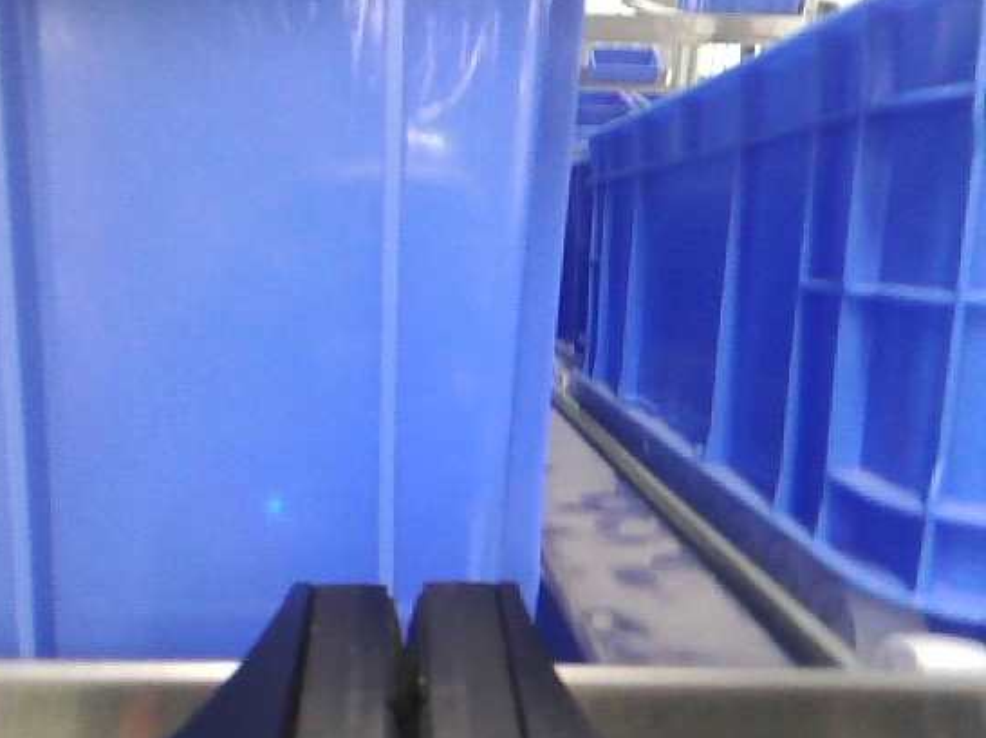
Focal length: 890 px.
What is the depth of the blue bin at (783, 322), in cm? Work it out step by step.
Physical size ≈ 17.3 cm
Endpoints: (783, 44), (783, 581)
Apparent size = 581 - 44 = 537 px
Depth = focal length · physical size / apparent size = 890 · 17.3 / 537 = 28.7 cm
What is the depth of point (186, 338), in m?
0.192
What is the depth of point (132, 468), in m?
0.199
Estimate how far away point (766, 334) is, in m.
0.318
